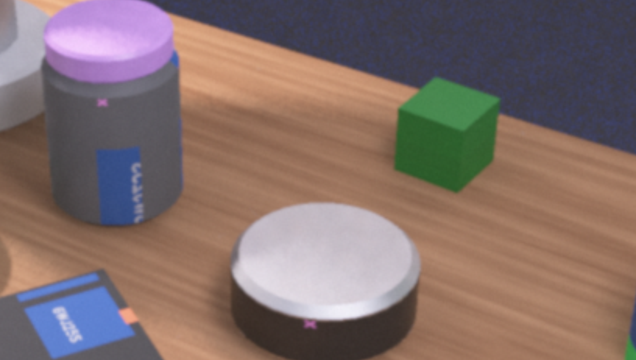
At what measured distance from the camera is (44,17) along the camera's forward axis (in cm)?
88.0

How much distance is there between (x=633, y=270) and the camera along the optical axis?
29.78 inches

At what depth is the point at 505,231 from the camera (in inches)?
30.71

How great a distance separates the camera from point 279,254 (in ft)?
2.30

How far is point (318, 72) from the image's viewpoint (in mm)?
905

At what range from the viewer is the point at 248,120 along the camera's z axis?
860mm

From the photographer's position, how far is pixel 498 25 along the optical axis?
225.9 centimetres

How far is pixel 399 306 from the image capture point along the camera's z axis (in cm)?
68.5

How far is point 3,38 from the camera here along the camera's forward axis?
843 mm
